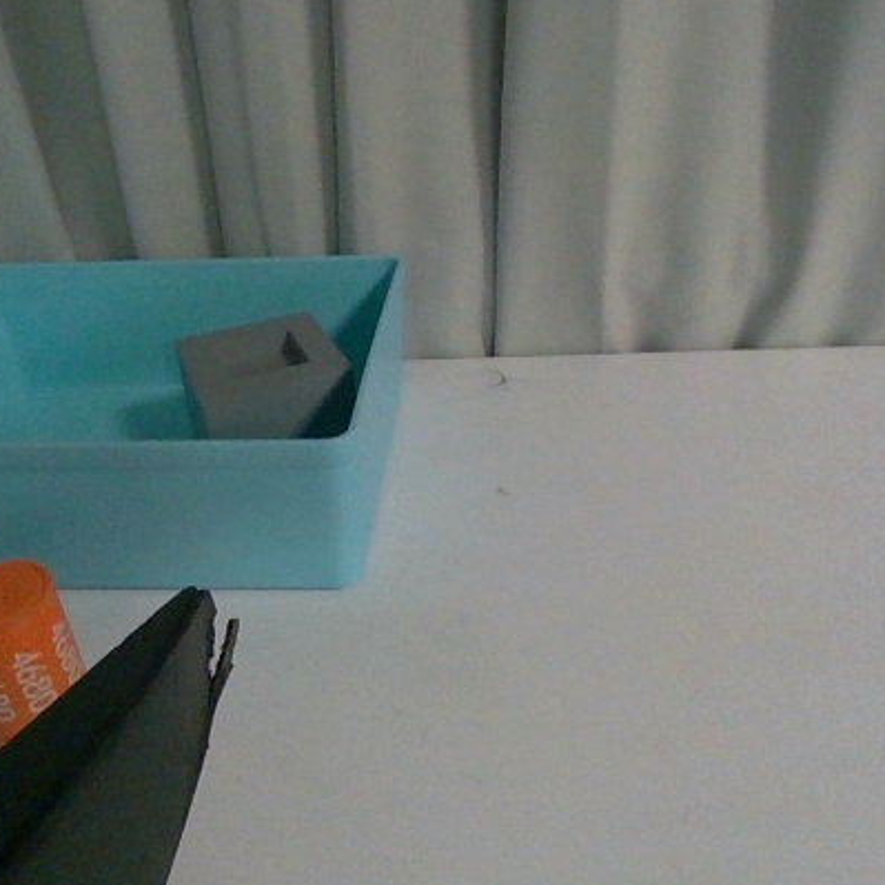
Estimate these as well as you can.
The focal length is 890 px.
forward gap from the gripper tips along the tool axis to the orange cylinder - 19 cm
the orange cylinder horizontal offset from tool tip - left: 20 cm
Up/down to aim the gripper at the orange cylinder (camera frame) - down
